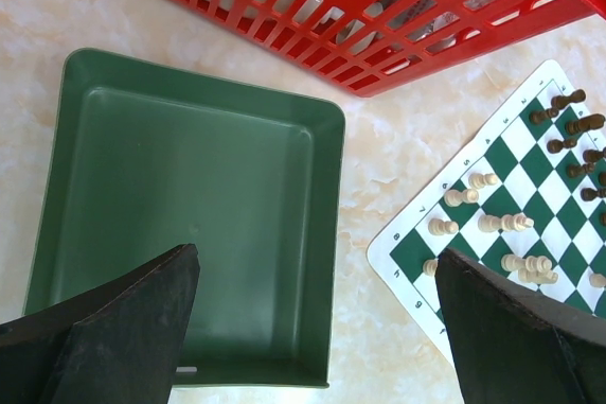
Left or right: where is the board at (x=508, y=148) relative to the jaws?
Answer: Right
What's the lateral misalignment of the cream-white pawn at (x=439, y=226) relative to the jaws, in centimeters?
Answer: 11.5 cm right
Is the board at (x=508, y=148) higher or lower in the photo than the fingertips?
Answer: Higher
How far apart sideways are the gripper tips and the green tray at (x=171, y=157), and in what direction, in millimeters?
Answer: 109 mm left
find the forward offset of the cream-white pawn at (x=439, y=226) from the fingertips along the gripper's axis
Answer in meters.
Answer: 0.151 m
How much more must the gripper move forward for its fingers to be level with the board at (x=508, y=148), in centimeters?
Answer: 24.5 cm
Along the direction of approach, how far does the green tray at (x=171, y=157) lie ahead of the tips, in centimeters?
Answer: 14.6 cm
